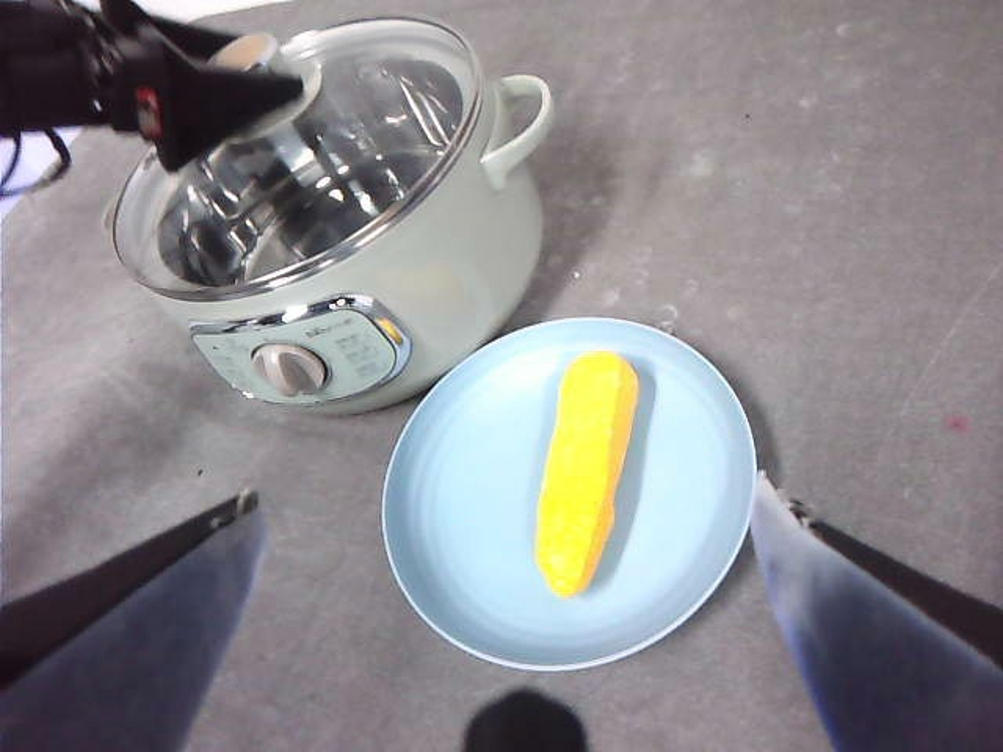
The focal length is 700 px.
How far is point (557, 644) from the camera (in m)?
0.334
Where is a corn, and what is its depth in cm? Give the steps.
Position in the image: (586, 470)
Opposite edges: (560, 596), (607, 352)
Size in pixels = sqrt((607 - 560)^2 + (596 - 352)^2) = 248 px
Actual size: about 13.0 cm
Depth = focal length * actual size / size in pixels = 700 * 13.0 / 248 = 36.7 cm
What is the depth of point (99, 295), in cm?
64.9
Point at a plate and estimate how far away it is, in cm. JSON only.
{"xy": [456, 550], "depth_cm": 38.4}
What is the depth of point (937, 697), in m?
0.086
